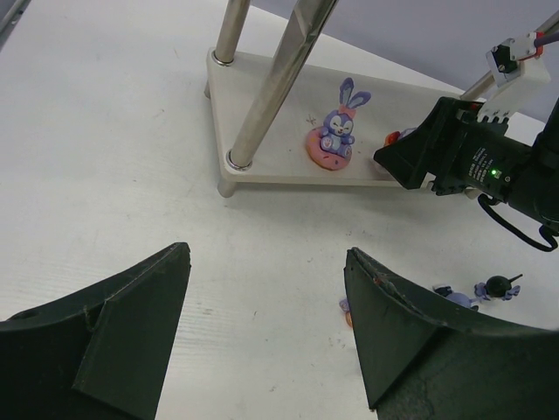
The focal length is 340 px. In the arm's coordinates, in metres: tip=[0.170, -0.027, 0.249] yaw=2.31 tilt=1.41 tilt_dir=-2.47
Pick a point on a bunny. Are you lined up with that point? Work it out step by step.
Bunny: pixel (336, 139)
Where the gripper would land if lowered vertically: (187, 337)
Offset right in the picture ≈ 0.134 m
Offset up in the picture ≈ 0.223 m
Picture right, in the arm's axes = (cos(yaw), sin(yaw)) = (cos(2.31), sin(2.31)) = (-0.674, 0.739)
Picture up, in the arm's axes = (-sin(yaw), cos(yaw)) = (-0.739, -0.674)
Move = offset right * picture right + offset up * picture up = 0.134 * (-0.674, 0.739) + 0.223 * (-0.739, -0.674) = (-0.255, -0.051) m
New position = tip + move = (0.170, -0.027) + (-0.255, -0.051) = (-0.085, -0.078) m
Distance to move = sqrt((-0.255)^2 + (-0.051)^2) = 0.260 m
Lined up (within 0.02 m)? 0.260 >= 0.02, so no
